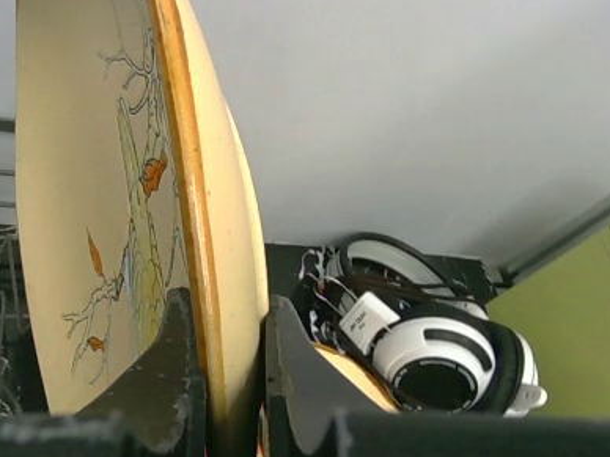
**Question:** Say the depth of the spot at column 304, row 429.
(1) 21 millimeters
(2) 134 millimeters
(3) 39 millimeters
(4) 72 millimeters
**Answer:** 4

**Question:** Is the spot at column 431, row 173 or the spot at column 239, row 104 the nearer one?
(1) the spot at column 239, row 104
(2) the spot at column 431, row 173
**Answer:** 1

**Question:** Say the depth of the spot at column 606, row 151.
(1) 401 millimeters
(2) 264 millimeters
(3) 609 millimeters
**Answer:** 3

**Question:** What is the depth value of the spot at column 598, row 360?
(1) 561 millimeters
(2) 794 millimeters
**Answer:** 1

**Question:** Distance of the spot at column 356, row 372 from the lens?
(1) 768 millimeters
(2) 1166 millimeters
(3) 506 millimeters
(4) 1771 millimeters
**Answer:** 3

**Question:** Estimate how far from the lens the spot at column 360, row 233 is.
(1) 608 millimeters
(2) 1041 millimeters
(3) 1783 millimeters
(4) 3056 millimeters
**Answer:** 1

